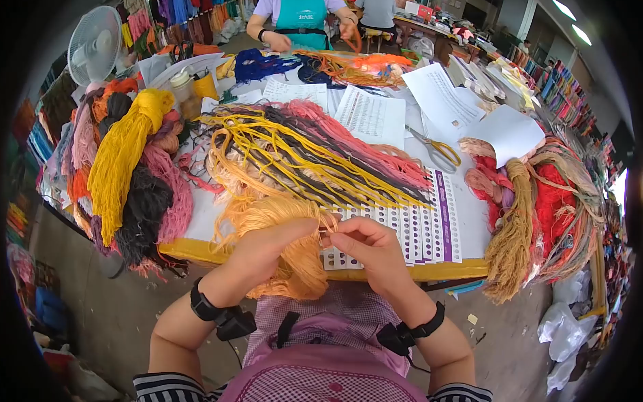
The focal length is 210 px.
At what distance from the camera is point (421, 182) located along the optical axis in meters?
0.450

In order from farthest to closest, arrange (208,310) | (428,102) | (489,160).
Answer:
1. (428,102)
2. (489,160)
3. (208,310)

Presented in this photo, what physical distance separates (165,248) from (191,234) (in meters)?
0.076

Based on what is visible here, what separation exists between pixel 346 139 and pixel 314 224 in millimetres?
312

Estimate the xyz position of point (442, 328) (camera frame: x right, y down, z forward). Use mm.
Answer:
(184, 193, 235)

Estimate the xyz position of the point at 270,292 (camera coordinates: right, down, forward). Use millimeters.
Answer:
(-129, 230, 482)

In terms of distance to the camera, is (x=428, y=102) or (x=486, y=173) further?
(x=428, y=102)

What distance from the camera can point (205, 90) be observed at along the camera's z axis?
0.529 meters

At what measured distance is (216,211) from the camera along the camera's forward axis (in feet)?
1.356

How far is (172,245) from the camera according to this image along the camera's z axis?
363 millimetres

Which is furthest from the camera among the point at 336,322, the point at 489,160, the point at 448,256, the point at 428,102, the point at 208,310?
the point at 428,102

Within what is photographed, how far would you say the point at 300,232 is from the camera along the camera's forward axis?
23.5 centimetres

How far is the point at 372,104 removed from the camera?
0.604m

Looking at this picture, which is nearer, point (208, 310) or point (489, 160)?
point (208, 310)

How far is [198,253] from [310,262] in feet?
0.823

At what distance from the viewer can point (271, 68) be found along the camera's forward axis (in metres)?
0.684

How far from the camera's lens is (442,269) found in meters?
0.364

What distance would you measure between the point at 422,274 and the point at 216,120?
25.46 inches

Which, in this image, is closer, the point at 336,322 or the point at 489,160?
the point at 336,322

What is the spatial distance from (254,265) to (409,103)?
2.291ft

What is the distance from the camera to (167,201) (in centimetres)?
38.5

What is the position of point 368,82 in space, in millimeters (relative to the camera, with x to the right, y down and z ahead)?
(168, -429, 657)

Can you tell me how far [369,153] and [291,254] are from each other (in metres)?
0.319
